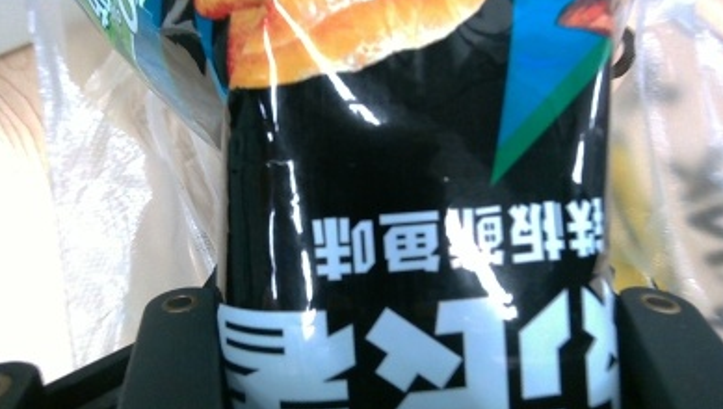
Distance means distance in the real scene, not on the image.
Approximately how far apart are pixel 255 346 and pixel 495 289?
0.128ft

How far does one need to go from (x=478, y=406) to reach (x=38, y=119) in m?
0.207

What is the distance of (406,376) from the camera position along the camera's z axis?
0.062 meters

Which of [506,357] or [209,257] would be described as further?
[209,257]

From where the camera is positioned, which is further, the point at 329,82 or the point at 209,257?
the point at 209,257

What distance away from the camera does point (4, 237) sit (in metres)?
0.163

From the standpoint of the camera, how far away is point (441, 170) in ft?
0.202

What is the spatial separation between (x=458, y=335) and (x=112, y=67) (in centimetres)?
19.5

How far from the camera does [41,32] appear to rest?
0.584 ft

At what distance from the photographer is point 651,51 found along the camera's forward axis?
0.212 meters

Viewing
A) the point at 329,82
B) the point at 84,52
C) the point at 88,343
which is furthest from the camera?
the point at 84,52

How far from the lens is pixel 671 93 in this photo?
199mm

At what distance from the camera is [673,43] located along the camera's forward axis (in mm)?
216

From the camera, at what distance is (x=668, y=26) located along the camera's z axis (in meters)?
0.220

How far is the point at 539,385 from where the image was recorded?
6.3 cm

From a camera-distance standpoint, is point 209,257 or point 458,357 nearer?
point 458,357

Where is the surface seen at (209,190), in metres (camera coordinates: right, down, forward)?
(-0.067, -0.006, 0.176)

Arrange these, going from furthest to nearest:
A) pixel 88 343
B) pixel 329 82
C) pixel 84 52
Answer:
pixel 84 52
pixel 88 343
pixel 329 82

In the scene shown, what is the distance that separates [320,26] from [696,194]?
193 mm

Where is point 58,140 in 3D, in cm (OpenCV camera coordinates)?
(-13.2, -2.8, 17.4)

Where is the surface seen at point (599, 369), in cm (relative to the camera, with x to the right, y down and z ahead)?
(3.9, 2.7, 6.6)

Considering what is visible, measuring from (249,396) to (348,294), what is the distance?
24 millimetres

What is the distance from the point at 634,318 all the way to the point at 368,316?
48mm
